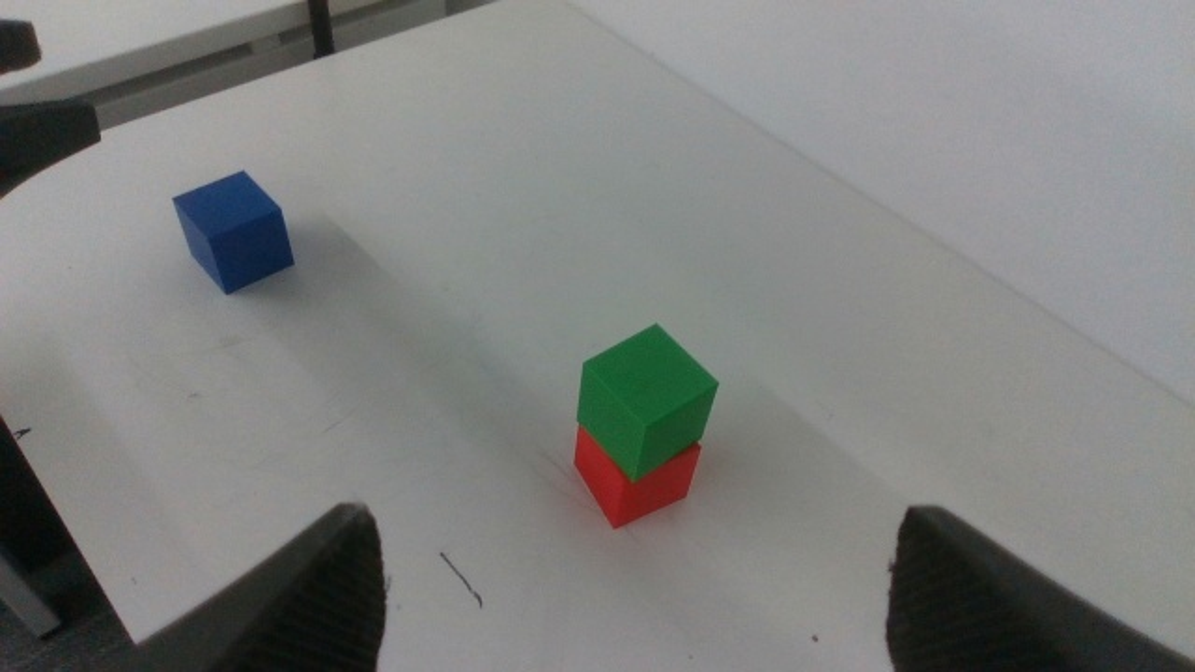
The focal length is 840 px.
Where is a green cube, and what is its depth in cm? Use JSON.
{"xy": [648, 389], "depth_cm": 41.8}
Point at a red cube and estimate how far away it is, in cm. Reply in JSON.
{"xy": [628, 501], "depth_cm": 46.0}
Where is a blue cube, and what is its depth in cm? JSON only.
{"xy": [234, 226], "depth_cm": 53.8}
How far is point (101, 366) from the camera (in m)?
0.52
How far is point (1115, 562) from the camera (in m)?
0.49
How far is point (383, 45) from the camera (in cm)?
80.4
